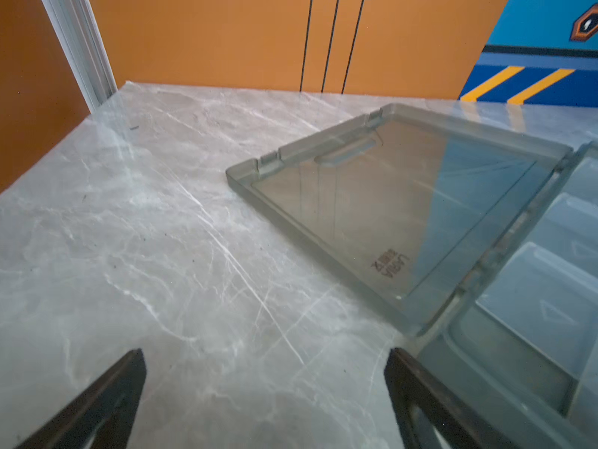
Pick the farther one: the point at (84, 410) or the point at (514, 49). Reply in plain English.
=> The more distant is the point at (514, 49).
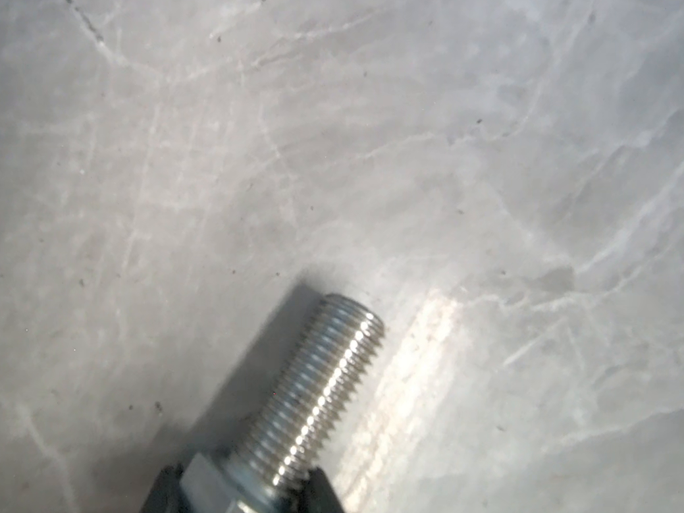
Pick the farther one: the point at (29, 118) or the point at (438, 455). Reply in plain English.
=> The more distant is the point at (438, 455).
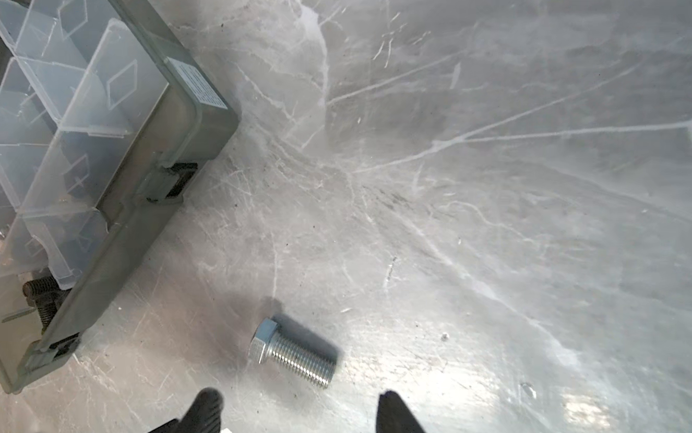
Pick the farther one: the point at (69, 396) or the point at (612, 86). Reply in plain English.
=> The more distant is the point at (69, 396).
